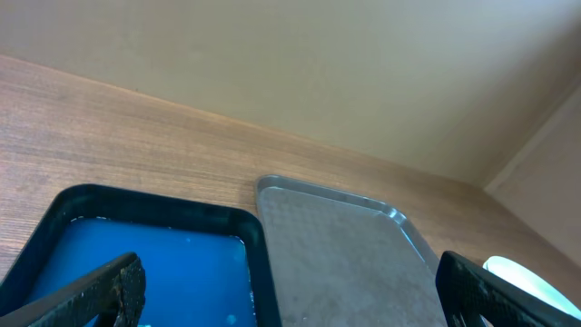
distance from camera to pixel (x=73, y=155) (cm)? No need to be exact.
About 34 cm

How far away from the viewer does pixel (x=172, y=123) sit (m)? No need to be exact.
About 0.50 m

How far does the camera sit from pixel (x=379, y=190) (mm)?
About 623 mm

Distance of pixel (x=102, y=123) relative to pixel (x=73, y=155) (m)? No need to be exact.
About 0.09 m

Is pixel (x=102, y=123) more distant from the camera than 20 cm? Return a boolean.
True

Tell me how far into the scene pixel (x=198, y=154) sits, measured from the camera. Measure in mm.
About 455 mm

